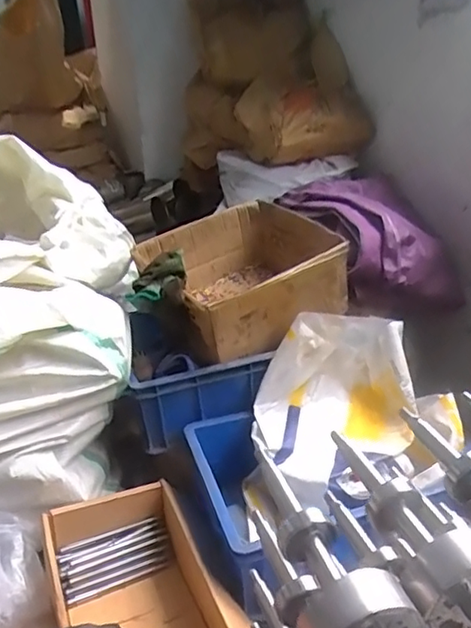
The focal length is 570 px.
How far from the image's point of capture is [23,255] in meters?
0.859

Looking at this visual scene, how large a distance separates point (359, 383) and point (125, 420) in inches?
16.97

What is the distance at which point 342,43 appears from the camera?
4.732 feet

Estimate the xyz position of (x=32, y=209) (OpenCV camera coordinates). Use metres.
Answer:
(-0.378, -0.193, 1.091)

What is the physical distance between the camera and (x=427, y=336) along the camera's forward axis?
1296 mm

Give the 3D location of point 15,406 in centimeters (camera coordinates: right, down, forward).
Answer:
(-31.9, 13.5, 83.4)

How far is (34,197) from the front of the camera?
106.5 centimetres

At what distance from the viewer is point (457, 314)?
4.151 feet

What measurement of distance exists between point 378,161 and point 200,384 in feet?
2.974

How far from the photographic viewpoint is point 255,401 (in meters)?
0.945

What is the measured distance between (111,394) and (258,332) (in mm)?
256

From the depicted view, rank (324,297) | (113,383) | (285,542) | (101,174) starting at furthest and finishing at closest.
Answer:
(101,174)
(324,297)
(113,383)
(285,542)

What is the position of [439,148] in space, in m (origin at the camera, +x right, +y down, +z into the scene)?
(0.456, -0.369, 1.278)

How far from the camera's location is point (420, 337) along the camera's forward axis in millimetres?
1304

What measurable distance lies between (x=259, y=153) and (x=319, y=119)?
0.533 ft

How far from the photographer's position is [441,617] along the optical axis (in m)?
0.250

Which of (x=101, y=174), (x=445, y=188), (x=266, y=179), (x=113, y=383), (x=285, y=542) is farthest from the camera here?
(x=101, y=174)

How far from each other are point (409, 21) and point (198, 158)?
644 mm

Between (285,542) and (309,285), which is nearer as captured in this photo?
(285,542)

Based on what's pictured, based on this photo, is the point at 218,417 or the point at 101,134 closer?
the point at 218,417

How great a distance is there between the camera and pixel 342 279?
100.5cm

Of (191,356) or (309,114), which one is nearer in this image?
(191,356)

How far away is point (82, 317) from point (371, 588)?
706mm
